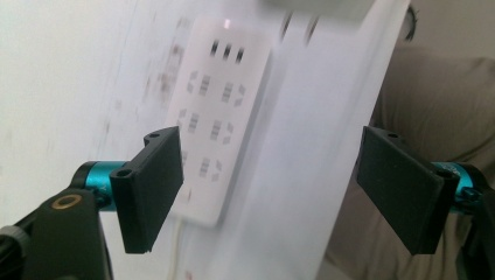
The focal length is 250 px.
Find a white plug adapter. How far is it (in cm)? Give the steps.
Position in the image: (228, 50)
Endpoints: (177, 215), (234, 28)
Apparent size = sqrt((234 - 177)^2 + (215 - 28)^2) = 195 px
Actual size ≈ 20.7 cm
Depth = focal length * actual size / apparent size = 250 * 20.7 / 195 = 26.5 cm
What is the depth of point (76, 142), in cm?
30.4
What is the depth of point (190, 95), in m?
0.269
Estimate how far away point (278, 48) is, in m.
0.292
